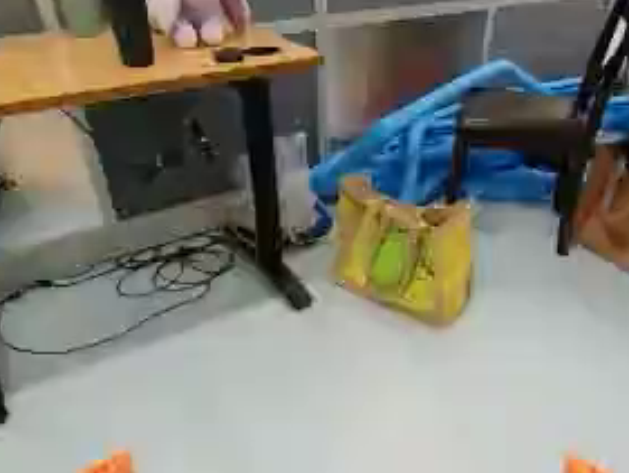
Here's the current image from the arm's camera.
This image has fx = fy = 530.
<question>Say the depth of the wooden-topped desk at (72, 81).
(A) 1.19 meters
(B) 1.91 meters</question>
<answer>(A)</answer>
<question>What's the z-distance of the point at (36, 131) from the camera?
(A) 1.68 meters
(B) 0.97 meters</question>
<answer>(A)</answer>
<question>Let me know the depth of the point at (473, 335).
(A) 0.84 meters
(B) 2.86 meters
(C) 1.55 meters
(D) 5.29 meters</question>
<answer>(C)</answer>
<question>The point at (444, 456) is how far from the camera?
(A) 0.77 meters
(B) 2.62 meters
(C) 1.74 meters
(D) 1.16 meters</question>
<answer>(D)</answer>
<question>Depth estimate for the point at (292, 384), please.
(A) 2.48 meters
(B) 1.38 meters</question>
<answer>(B)</answer>
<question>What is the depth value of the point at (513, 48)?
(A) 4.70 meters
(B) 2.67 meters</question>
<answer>(B)</answer>
